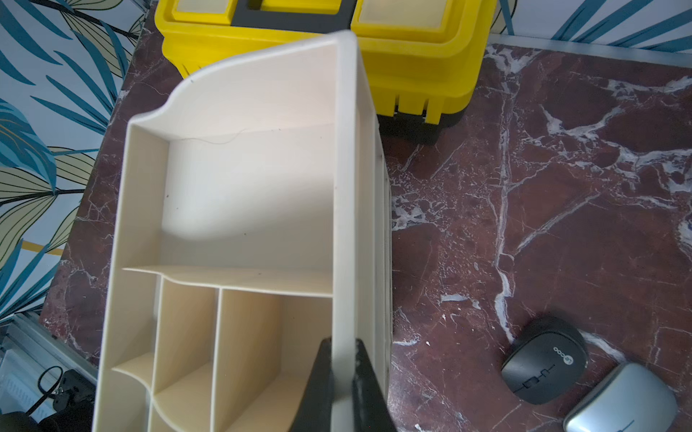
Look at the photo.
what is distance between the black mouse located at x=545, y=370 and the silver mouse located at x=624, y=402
It's about 0.077 meters.
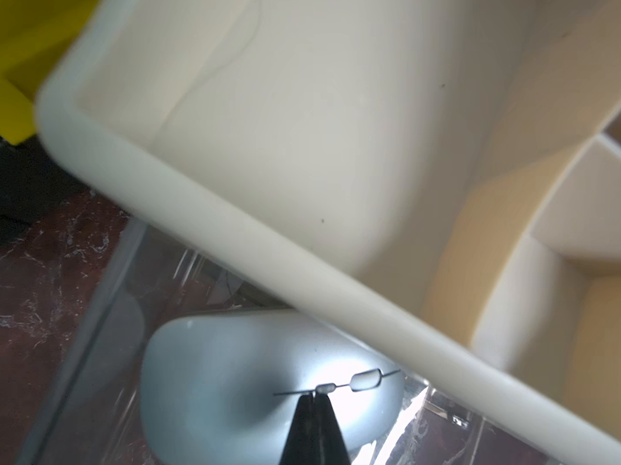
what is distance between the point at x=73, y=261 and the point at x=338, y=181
It's about 0.297 meters.
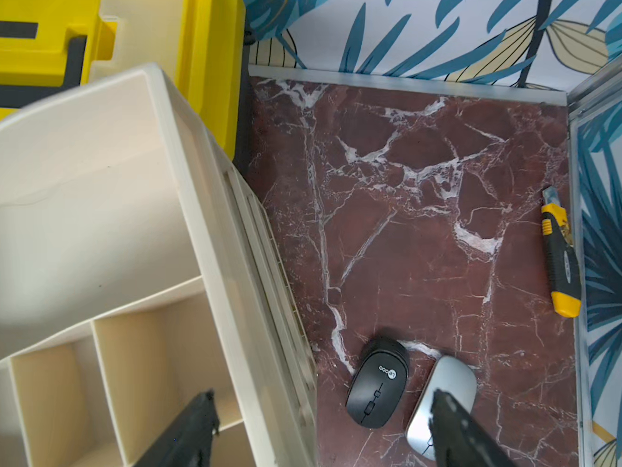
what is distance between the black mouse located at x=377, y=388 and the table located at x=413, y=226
It's about 0.194 meters.
